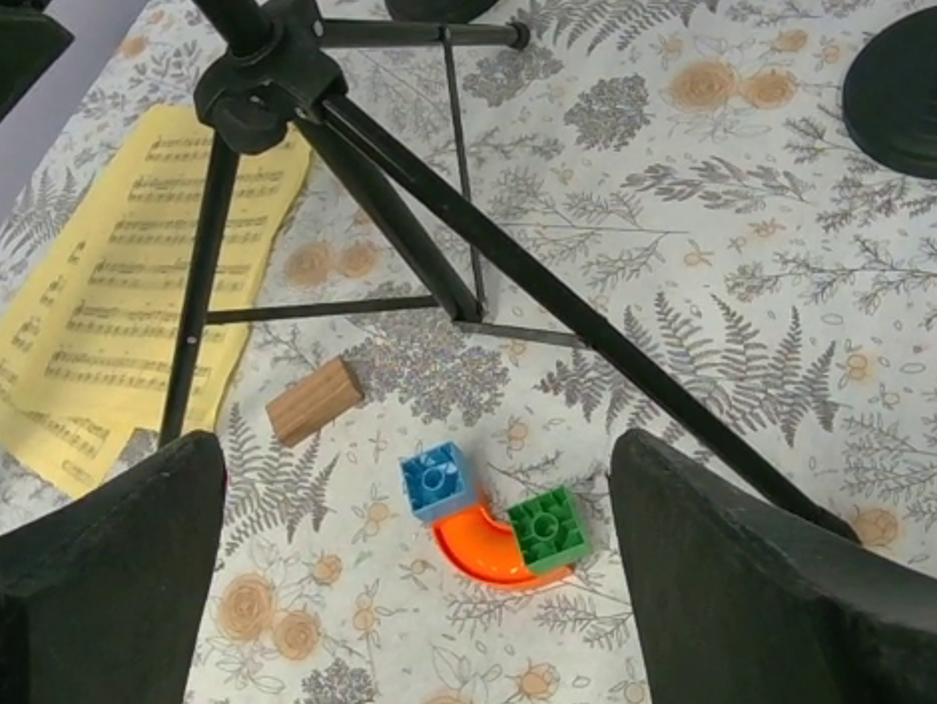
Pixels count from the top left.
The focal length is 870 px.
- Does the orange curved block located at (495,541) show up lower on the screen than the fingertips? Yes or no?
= yes
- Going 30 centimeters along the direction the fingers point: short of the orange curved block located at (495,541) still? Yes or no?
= no
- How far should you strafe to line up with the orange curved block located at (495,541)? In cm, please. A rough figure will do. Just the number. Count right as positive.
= 4
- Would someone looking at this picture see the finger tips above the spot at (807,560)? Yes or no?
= yes
